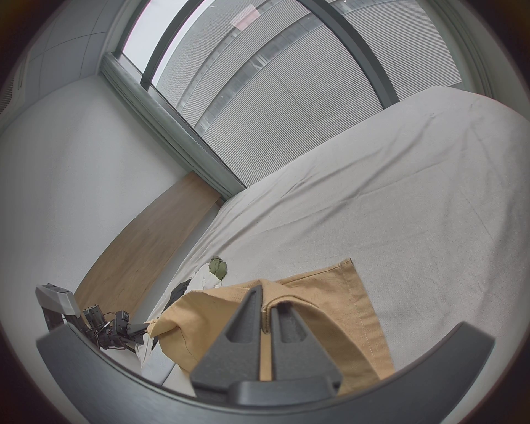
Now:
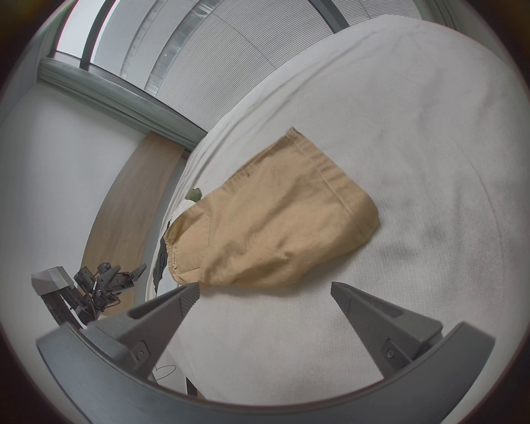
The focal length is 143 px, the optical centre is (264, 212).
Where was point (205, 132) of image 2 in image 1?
[244, 186]
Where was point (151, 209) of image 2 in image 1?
[172, 249]
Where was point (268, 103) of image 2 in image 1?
[318, 193]
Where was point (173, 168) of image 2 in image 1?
[204, 213]
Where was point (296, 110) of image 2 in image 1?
[355, 229]
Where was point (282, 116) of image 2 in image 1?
[336, 228]
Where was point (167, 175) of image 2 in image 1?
[197, 219]
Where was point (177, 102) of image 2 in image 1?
[223, 151]
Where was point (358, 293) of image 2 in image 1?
on the gripper
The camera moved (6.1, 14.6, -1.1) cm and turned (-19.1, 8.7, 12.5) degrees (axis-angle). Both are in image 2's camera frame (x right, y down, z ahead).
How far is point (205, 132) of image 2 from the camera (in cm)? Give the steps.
Same point in image 1: (244, 186)
Lens distortion: too large to triangulate
Depth by eye ≈ 115.4 cm
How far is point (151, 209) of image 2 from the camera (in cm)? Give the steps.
Same point in image 1: (172, 249)
Lens distortion: too large to triangulate
Depth by eye ≈ 87.9 cm
